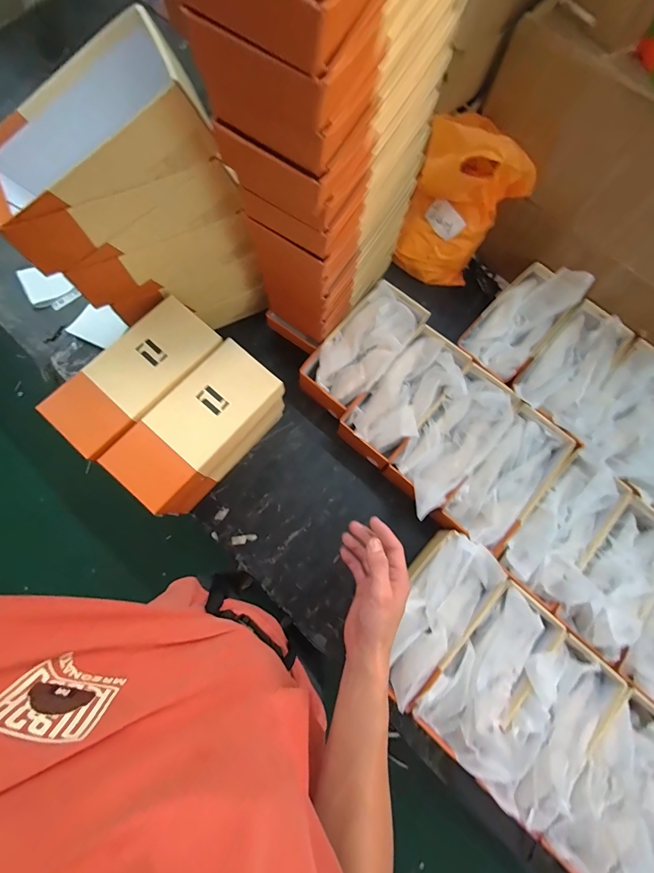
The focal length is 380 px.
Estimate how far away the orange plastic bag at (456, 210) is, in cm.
75.8
